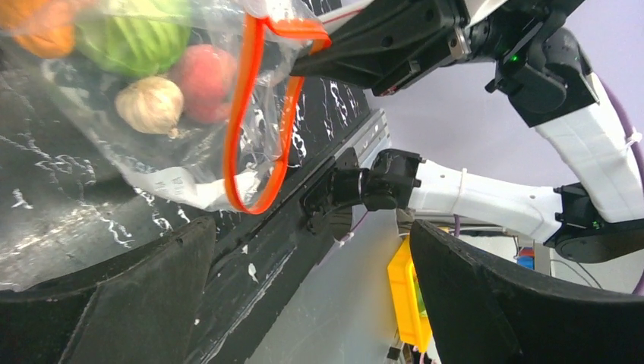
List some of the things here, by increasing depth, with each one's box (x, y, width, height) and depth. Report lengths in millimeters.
green cabbage: [76, 0, 115, 78]; 229 mm
yellow plastic crate: [387, 236, 45, 116]; 791 mm

